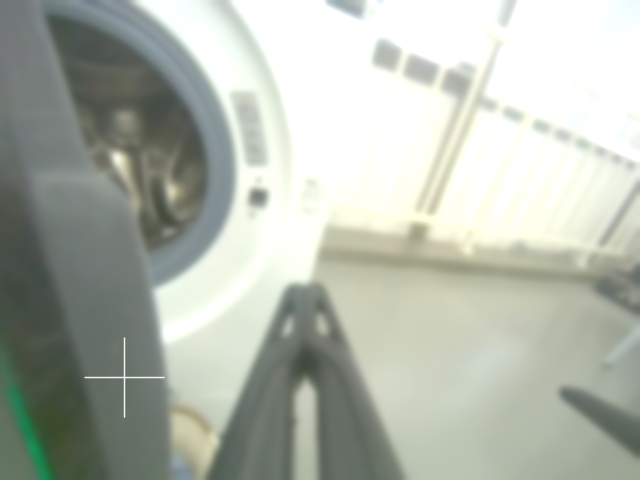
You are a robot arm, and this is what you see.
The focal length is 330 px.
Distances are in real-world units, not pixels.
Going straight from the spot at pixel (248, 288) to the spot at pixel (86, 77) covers 0.5 metres.
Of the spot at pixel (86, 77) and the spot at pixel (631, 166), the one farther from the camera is the spot at pixel (631, 166).
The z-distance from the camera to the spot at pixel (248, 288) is 0.5 metres.
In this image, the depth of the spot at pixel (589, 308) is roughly 1.8 metres.
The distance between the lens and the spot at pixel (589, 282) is 2.1 metres.
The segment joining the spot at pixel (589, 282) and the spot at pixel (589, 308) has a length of 0.5 metres.
